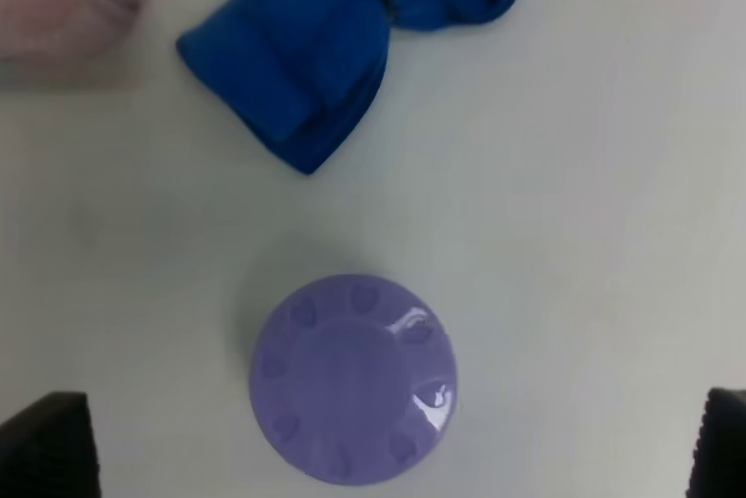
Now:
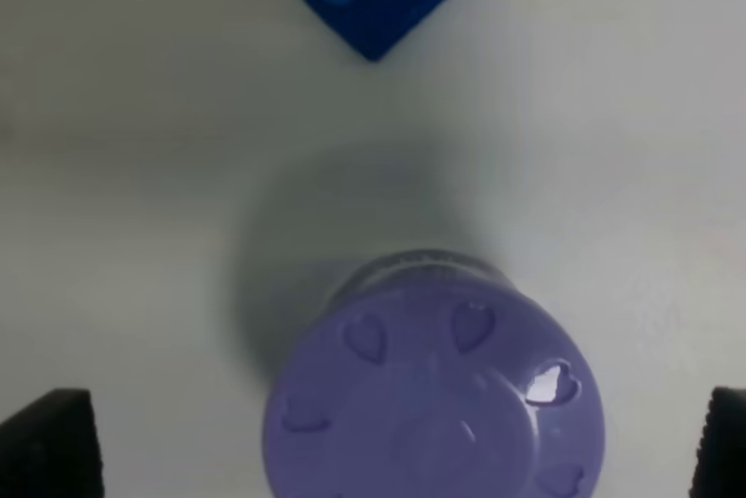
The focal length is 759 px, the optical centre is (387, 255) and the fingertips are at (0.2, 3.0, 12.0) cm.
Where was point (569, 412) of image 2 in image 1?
[428, 346]
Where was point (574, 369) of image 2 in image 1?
[428, 320]
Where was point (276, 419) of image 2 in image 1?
[257, 371]
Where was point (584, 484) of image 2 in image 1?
[446, 398]
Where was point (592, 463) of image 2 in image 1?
[450, 381]
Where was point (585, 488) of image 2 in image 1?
[447, 400]
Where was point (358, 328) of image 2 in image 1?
[299, 307]
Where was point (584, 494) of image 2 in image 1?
[447, 405]
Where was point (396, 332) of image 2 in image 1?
[321, 306]
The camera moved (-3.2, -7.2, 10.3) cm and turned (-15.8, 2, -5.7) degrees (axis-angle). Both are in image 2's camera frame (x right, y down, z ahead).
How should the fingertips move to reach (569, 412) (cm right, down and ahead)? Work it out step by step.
Match in image 1: (428, 346)
Lens distortion: small
Without the rotation = (428, 346) rotated by (15.8, -2, 5.7) degrees = (403, 138)
Disparity in y = 138 - 412 = -274 px
Pixels from centre = 138 - 255 = -117 px
Depth = (focal length × move down - pixels from centre × move ahead) / disparity = (759 × (-7.2) - (-117) × 10.3) / (-274) = (-5464.8 - (-1205.1)) / (-274) = -4259.7 / (-274) = 15.5 cm
Right of the camera = (x - centre x) × depth / focal length = (569 - 387) × 15.5 / 759 = 3.7 cm
Down from the camera = (y - centre y) × depth / focal length = (412 - 255) × 15.5 / 759 = 3.2 cm
From the fingertips = (right, down, depth) - fingertips = (3.7, 3.2, 15.5) - (0.2, 3.0, 12.0) = (3.5, 0.2, 3.5) cm
Between the fingers? no
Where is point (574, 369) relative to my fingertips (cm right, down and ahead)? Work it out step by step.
Match in image 1: (428, 320)
Lens distortion: small
Without the rotation = (428, 320) rotated by (15.8, -2, 5.7) degrees = (406, 112)
Disparity in y = 112 - 369 = -257 px
Pixels from centre = 112 - 255 = -143 px
Depth = (focal length × move down - pixels from centre × move ahead) / disparity = (759 × (-7.2) - (-143) × 10.3) / (-257) = (-5464.8 - (-1472.9)) / (-257) = -3991.9 / (-257) = 15.5 cm
Right of the camera = (x - centre x) × depth / focal length = (574 - 387) × 15.5 / 759 = 3.8 cm
Down from the camera = (y - centre y) × depth / focal length = (369 - 255) × 15.5 / 759 = 2.3 cm
From the fingertips = (right, down, depth) - fingertips = (3.8, 2.3, 15.5) - (0.2, 3.0, 12.0) = (3.6, -0.7, 3.5) cm
Between the fingers? no
